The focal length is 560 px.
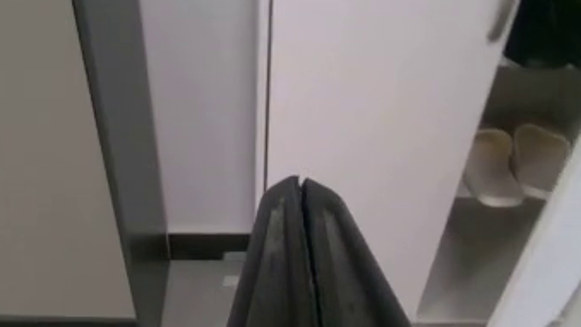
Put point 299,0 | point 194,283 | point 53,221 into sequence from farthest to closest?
point 194,283 > point 53,221 > point 299,0

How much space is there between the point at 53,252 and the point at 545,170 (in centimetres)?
74.6

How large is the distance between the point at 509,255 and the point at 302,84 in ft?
2.055

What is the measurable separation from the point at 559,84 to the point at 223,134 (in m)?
0.576

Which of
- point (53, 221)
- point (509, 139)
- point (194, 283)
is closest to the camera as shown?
point (53, 221)

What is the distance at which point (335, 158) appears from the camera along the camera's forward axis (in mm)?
708

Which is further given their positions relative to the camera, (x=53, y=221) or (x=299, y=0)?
(x=53, y=221)

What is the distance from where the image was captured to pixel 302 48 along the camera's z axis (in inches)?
24.02

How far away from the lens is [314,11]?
58.6 cm

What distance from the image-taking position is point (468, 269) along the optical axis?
3.391 ft

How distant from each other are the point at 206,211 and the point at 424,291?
1.487 feet

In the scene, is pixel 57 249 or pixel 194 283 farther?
pixel 194 283

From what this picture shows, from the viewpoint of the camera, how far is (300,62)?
0.620m

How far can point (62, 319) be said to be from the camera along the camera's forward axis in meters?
0.881

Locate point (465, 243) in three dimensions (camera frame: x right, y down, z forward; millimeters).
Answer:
(325, 153, 1078)

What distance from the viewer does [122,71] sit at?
0.740 meters

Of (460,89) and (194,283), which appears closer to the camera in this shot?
(460,89)

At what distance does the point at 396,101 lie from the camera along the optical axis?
66.6cm

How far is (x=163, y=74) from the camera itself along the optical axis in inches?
37.38

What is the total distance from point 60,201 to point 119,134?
0.389 feet

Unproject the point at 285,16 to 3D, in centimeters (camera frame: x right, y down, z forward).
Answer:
(-0.7, -14.6, 58.6)

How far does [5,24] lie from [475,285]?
32.84 inches

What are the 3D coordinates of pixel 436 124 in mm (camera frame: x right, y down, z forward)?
(170, -45, 692)
